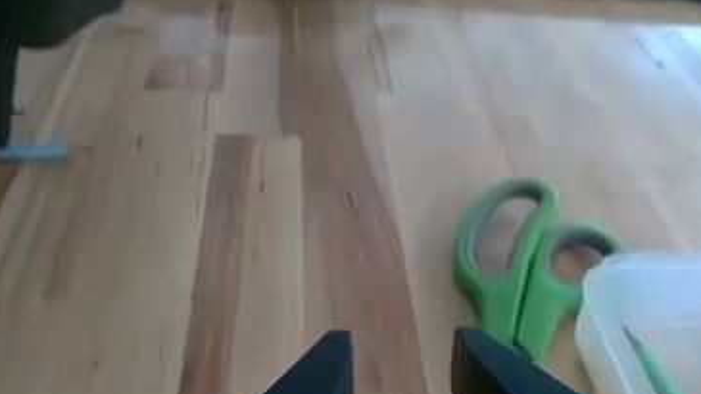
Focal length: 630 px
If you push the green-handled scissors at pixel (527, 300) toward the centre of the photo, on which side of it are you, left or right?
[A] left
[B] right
B

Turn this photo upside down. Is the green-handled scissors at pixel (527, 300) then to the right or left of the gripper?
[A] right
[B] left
B

